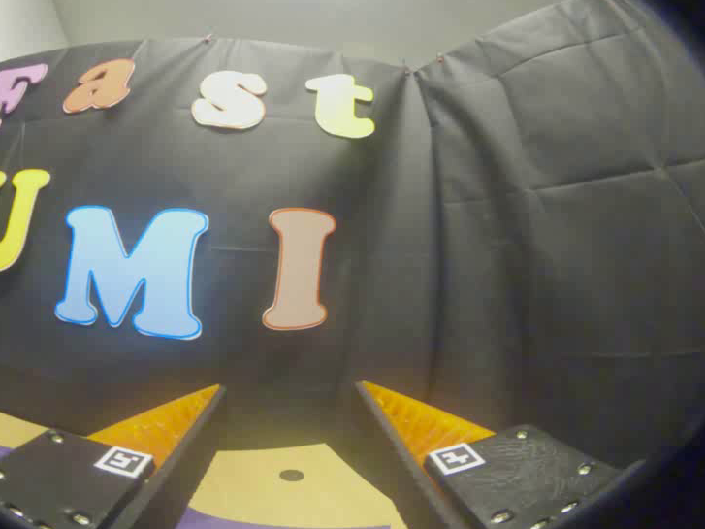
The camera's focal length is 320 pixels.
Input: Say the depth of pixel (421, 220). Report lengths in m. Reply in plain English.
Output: The camera sees pixel (421, 220) at a depth of 0.814 m.
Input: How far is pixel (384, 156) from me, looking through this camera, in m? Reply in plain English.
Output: In camera coordinates, pixel (384, 156) has a depth of 0.859 m.
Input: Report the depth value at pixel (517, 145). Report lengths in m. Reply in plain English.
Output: From the lens, pixel (517, 145) is about 0.645 m away.
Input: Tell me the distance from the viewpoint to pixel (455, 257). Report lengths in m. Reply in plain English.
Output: Pixel (455, 257) has a depth from the camera of 0.768 m.
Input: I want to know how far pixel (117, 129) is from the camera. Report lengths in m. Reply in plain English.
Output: By my estimate, pixel (117, 129) is 0.538 m from the camera.
